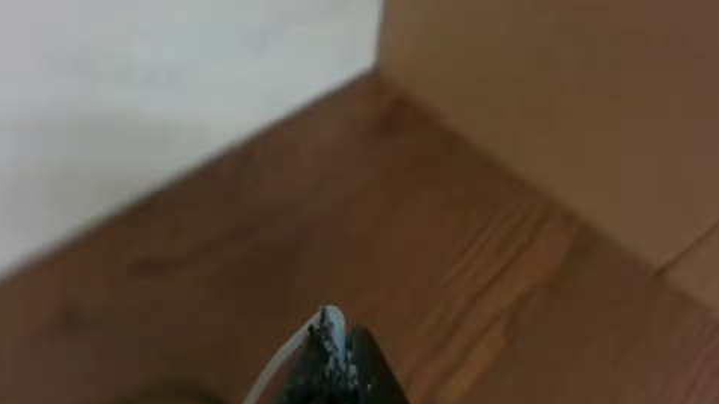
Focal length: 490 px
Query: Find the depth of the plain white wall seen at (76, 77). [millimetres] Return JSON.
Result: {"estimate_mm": 357}
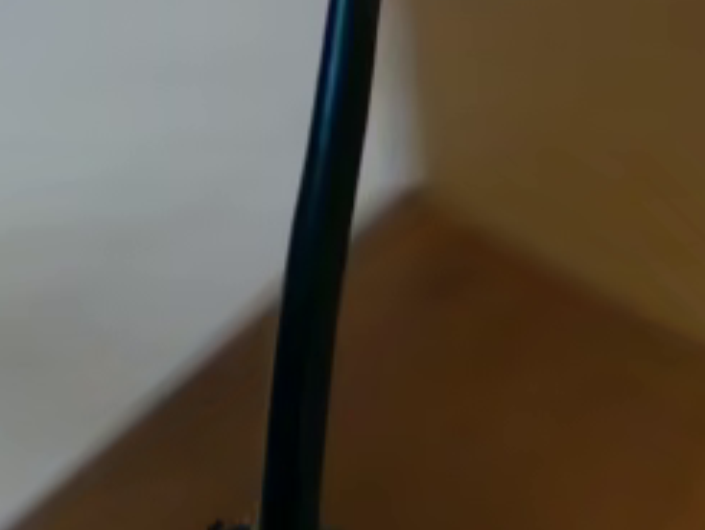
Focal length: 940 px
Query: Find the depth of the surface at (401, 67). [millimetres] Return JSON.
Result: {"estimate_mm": 639}
